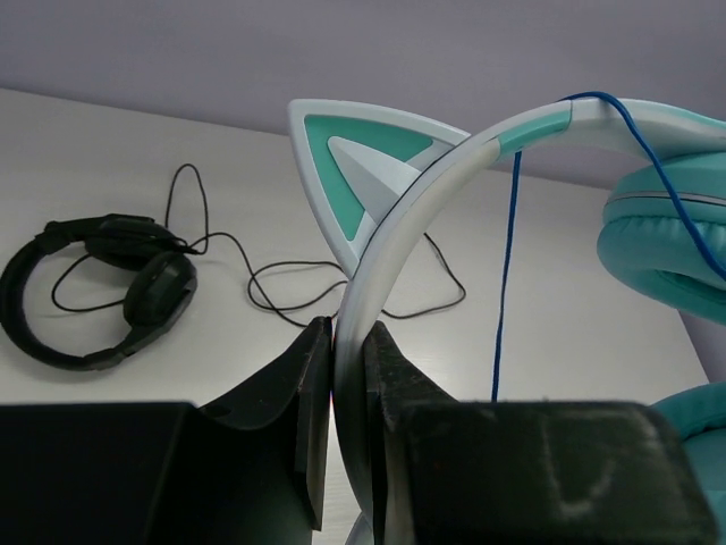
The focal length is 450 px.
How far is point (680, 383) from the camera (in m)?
0.683
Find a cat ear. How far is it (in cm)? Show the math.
Position in the image: (361, 153)
Opposite edges: (289, 106), (399, 197)
Size in pixels = √((399 − 289)² + (197 − 106)²) = 143 px
Physical size ≈ 3.9 cm
Distance from the camera = focal length × physical size / size in pixels = 450 × 3.9 / 143 = 12.3 cm
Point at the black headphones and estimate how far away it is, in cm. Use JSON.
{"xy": [132, 243], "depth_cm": 45.2}
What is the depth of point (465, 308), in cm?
62.7
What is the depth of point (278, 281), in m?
0.559
